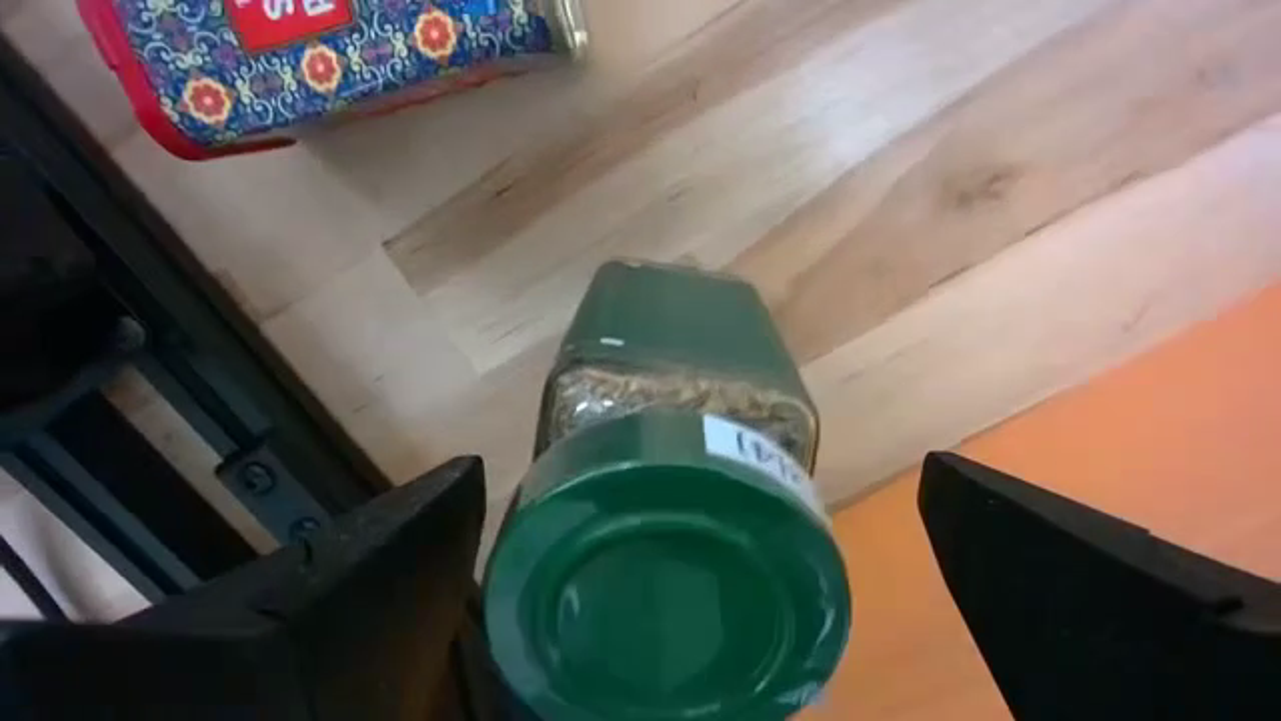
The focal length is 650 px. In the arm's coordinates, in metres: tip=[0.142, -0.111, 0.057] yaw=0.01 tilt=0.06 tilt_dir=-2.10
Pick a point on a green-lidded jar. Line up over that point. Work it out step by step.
Green-lidded jar: at (669, 587)
Going straight down, the gripper lands at: (706, 479)
Offset right in the picture ~ -0.006 m
Offset up in the picture ~ 0.010 m (as if seen from straight overhead; perspective puts the point's pixel below the landing spot)
Picture right, in the arm's axes = (cos(yaw), sin(yaw)) = (cos(0.01), sin(0.01)) = (1.000, 0.010)
Picture up, in the arm's axes = (-sin(yaw), cos(yaw)) = (-0.010, 1.000)
Move = offset right * picture right + offset up * picture up = -0.006 * (1.000, 0.010) + 0.010 * (-0.010, 1.000) = (-0.006, 0.010) m
Goal = tip + move = (0.142, -0.111) + (-0.006, 0.010) = (0.136, -0.101) m
Distance to move = sqrt((-0.006)**2 + 0.010**2) = 0.012 m
Already lined up (within 0.02 m)? 0.012 < 0.02, so yes
